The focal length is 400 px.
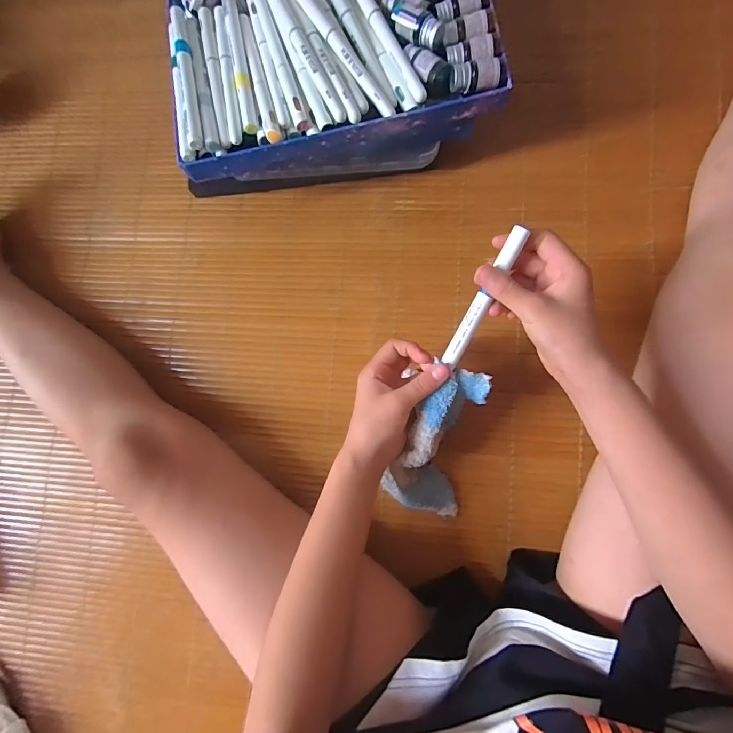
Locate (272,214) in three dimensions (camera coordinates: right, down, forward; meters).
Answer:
(-0.100, -0.163, 0.430)

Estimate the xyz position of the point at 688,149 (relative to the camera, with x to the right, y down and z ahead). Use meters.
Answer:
(0.313, -0.210, 0.384)

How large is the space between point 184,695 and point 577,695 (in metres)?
0.356

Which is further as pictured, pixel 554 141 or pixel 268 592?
pixel 554 141

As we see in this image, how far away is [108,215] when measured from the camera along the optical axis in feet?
1.483

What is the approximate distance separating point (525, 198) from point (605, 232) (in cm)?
8.2

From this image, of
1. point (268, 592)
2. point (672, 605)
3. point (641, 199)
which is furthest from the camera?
point (641, 199)

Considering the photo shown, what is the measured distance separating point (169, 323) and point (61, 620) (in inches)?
13.15

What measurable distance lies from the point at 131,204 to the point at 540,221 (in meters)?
0.439

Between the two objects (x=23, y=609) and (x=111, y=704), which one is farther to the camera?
(x=23, y=609)

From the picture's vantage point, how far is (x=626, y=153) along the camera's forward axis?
39.2 cm

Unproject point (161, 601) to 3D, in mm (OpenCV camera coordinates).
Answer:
(-206, 236, 403)

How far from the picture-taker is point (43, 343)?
388 mm

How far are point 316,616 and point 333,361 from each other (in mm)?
219

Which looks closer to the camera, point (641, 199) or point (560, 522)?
point (560, 522)

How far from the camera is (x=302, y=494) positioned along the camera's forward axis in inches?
14.56

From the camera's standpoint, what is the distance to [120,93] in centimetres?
48.3

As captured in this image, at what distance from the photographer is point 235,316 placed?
0.426m

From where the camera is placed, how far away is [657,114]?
39.5 cm

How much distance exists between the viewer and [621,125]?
398 mm

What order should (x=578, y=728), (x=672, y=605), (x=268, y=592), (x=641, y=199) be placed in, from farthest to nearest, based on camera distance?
(x=641, y=199)
(x=268, y=592)
(x=672, y=605)
(x=578, y=728)

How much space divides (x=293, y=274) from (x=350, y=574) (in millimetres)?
288

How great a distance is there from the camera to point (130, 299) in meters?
0.441
